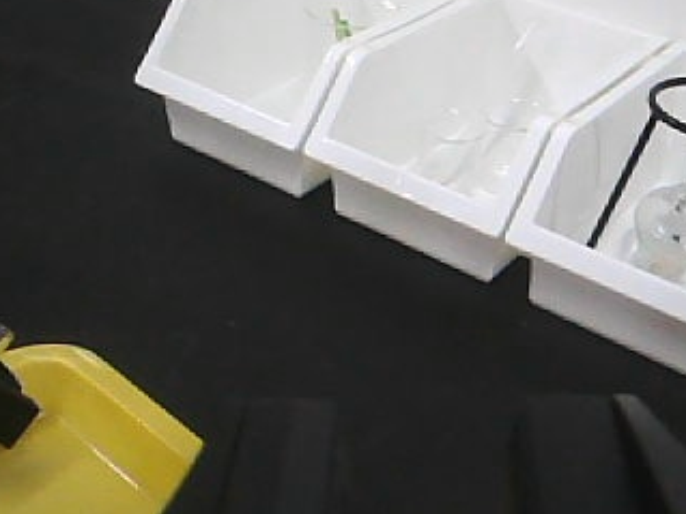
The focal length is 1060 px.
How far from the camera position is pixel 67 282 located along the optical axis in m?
0.676

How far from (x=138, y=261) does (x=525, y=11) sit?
1.165ft

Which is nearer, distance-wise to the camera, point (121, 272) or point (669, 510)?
point (669, 510)

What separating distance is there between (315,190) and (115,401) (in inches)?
10.89

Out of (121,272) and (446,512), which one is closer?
(446,512)

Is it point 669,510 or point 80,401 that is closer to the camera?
point 669,510

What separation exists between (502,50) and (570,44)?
0.184 feet

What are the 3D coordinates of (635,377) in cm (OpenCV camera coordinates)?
(17.2, 7.1, 62.0)

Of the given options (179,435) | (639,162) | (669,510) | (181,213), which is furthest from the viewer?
(181,213)

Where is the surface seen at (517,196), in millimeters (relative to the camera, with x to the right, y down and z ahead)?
(106, -36, 639)

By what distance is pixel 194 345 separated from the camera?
2.068ft

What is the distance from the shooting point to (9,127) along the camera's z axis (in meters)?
0.834

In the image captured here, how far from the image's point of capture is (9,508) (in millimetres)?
530

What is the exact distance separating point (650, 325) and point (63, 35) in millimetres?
617

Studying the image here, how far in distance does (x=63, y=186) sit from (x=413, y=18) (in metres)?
0.277

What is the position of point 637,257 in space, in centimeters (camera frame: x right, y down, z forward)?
(19.0, 0.0, 67.7)

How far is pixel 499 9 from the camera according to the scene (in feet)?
2.692

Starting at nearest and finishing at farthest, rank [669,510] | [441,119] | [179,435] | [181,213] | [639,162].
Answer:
[669,510]
[179,435]
[639,162]
[181,213]
[441,119]

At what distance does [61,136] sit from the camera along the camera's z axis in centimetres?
82.9

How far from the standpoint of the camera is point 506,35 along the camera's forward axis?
32.50 inches

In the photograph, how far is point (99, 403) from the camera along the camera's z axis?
55.3 cm

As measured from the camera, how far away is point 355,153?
0.691 metres

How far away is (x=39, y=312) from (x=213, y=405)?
13.5 cm
